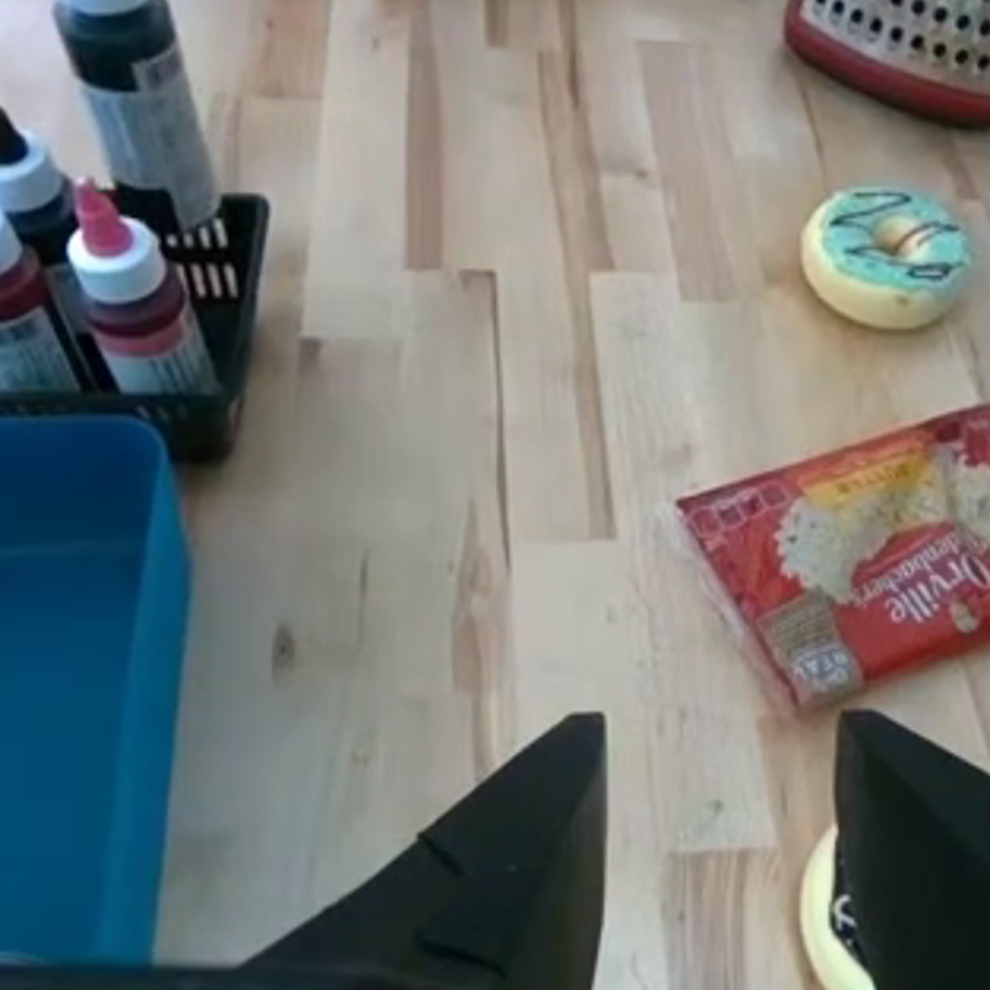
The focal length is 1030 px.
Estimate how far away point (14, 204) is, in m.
0.35
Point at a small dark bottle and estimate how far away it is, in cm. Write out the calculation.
Pixel: (124, 74)
Endpoints: (95, 120), (191, 88)
Apparent size = sqrt((191 - 95)^2 + (120 - 88)^2) = 101 px
True size ≈ 3.3 cm
Depth = focal length * true size / apparent size = 1030 * 3.3 / 101 = 33.7 cm
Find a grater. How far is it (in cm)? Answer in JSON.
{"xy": [937, 52], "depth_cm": 56.2}
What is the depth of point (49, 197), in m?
0.36
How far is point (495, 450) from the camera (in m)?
0.43
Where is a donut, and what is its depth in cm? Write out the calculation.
Pixel: (884, 238)
Endpoints: (804, 252), (968, 265)
Apparent size = sqrt((968 - 804)^2 + (265 - 252)^2) = 165 px
True size ≈ 7.8 cm
Depth = focal length * true size / apparent size = 1030 * 7.8 / 165 = 48.7 cm
